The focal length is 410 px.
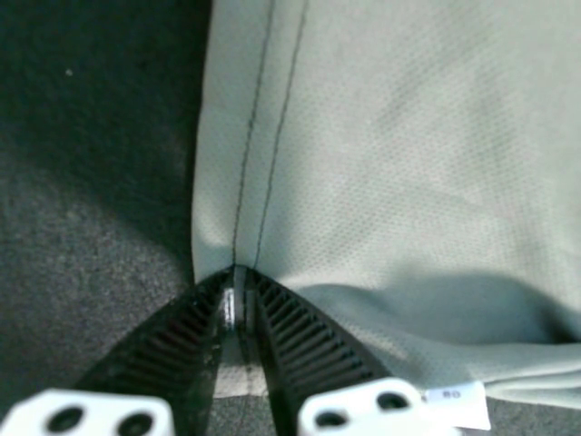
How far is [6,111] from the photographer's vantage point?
0.401 feet

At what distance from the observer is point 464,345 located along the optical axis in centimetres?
15.2

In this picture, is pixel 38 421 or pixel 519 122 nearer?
pixel 38 421

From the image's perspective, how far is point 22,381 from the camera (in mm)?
154

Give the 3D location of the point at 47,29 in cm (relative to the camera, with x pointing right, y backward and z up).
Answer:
(-6.9, -11.6, 5.4)

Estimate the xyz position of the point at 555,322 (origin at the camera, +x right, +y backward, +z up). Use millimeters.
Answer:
(99, -153, -38)

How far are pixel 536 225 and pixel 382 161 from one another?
0.195 feet

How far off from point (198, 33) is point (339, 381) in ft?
0.33

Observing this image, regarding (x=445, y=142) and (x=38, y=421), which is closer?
(x=38, y=421)

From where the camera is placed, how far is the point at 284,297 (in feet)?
0.37

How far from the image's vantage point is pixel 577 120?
0.13 metres

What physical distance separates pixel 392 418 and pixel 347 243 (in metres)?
0.07

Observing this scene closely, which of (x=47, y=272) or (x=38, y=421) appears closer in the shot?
(x=38, y=421)

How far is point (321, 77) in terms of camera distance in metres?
0.12

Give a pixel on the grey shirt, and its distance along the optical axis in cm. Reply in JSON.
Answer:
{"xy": [408, 163], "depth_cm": 12.9}

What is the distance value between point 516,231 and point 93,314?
150 mm

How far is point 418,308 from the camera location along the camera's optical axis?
0.15 metres

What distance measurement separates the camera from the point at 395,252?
13.9cm
